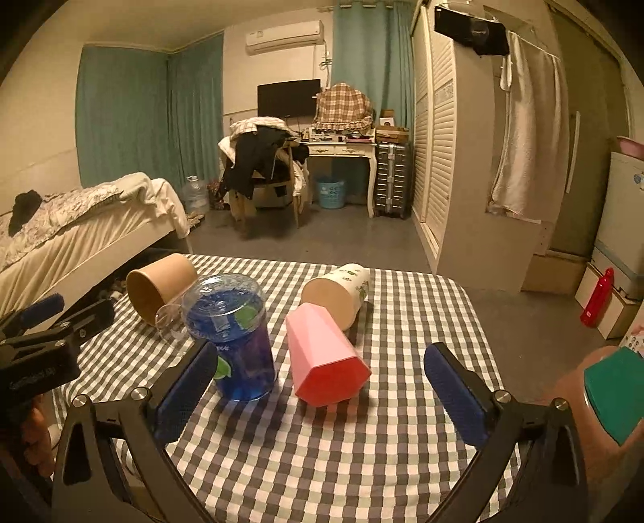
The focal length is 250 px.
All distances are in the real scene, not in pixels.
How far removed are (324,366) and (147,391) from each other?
0.141m

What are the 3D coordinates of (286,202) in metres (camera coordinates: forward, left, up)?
(2.521, 0.376, 0.710)

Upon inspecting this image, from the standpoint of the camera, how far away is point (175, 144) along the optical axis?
2858 millimetres

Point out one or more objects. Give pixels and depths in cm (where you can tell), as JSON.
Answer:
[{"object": "pink faceted cup", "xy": [326, 358], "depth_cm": 18.9}, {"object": "blue plastic cup", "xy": [238, 338], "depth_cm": 17.7}, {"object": "red bottle", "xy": [598, 298]}, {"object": "white patterned paper cup", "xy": [338, 294], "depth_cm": 27.4}]

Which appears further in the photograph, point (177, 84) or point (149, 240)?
point (177, 84)

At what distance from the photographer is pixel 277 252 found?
1693 mm

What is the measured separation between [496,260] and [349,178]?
1.820 m

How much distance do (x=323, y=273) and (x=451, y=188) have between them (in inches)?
37.51

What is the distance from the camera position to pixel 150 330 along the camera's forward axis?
0.286 metres

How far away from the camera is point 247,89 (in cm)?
232.5

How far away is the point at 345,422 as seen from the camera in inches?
7.64

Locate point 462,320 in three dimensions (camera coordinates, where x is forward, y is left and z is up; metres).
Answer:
(0.307, -0.199, -0.072)

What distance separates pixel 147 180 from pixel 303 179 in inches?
47.16

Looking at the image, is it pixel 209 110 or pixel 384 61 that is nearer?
pixel 384 61

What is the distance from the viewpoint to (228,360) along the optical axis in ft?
0.596

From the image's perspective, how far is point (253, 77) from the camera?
7.326ft

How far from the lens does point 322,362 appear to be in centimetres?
18.6

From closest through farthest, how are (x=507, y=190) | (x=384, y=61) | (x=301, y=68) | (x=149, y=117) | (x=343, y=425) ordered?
1. (x=343, y=425)
2. (x=507, y=190)
3. (x=384, y=61)
4. (x=301, y=68)
5. (x=149, y=117)
